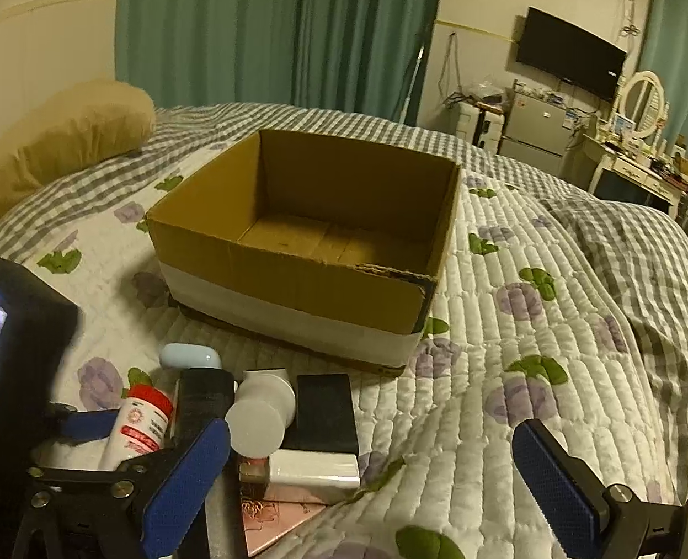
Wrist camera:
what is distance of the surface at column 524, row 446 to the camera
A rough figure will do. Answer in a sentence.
Along the camera's viewing axis, the surface at column 524, row 446 is 8 cm out.
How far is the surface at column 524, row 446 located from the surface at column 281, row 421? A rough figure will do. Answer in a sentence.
From the surface at column 524, row 446 to the surface at column 281, row 421 it is 12 cm.
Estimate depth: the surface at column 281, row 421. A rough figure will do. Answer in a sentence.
The surface at column 281, row 421 sits 16 cm from the camera.
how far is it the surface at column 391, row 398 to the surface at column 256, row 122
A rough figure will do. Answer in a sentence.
A string stretched from the surface at column 391, row 398 to the surface at column 256, row 122 would measure 62 cm.
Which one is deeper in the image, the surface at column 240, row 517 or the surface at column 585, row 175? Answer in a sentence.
Of the surface at column 585, row 175 and the surface at column 240, row 517, the one farther from the camera is the surface at column 585, row 175.
